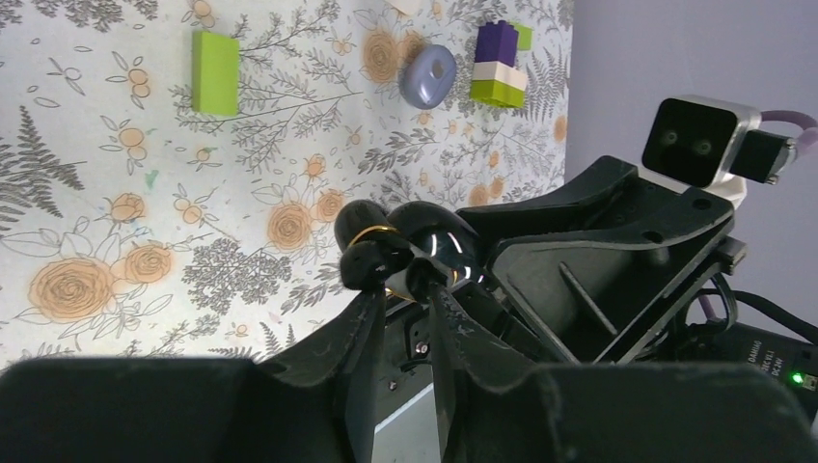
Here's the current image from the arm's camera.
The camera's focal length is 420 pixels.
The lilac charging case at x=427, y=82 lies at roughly 387 millimetres from the camera.
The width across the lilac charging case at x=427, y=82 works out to 62 millimetres.
